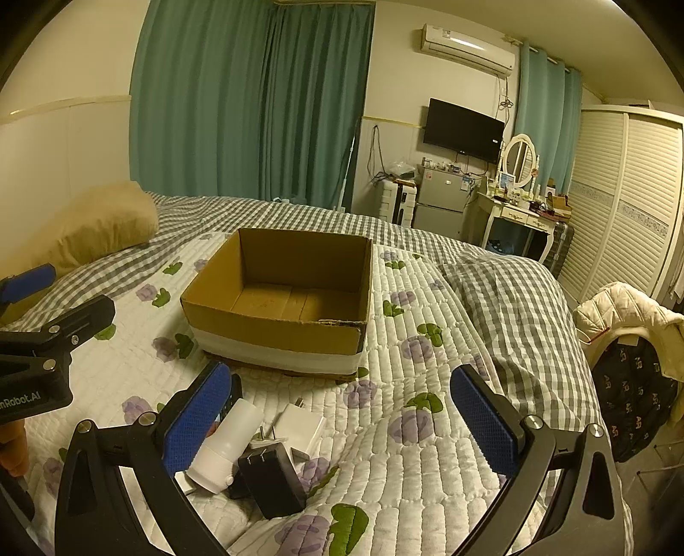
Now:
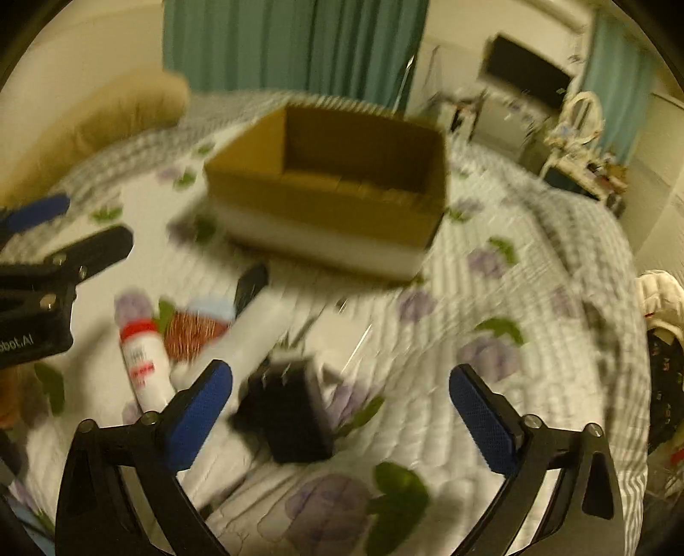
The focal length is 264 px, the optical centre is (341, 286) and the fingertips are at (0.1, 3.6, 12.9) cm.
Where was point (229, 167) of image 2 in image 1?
[198, 299]
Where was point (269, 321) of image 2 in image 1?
[247, 419]
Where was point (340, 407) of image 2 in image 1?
[309, 477]
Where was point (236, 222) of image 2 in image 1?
[209, 343]
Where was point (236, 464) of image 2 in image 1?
[236, 523]
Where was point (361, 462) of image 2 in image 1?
[323, 506]
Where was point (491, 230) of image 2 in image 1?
[420, 318]
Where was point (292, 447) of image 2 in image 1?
[276, 506]
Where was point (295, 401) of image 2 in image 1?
[273, 473]
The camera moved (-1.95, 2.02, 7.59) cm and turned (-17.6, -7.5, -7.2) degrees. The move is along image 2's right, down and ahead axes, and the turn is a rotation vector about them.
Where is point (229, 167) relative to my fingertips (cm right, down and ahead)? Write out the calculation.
Match in image 1: (198, 299)
Lens distortion: too large to triangulate
Depth by eye ≈ 23.3 cm
Right of the camera ≈ -11.5 cm
Down from the camera ≈ -12.2 cm
From the fingertips = (right, down, depth) - fingertips = (-11.5, -12.2, 23.3) - (0.1, 3.6, 12.9) = (-11.6, -15.8, 10.4) cm
Between the fingers? no
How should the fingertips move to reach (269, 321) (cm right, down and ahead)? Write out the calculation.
Match in image 1: (247, 419)
Lens distortion: too large to triangulate
Depth by eye ≈ 17.6 cm
Right of the camera ≈ -5.0 cm
Down from the camera ≈ 2.4 cm
From the fingertips = (right, down, depth) - fingertips = (-5.0, 2.4, 17.6) - (0.1, 3.6, 12.9) = (-5.1, -1.2, 4.7) cm
Between the fingers? no
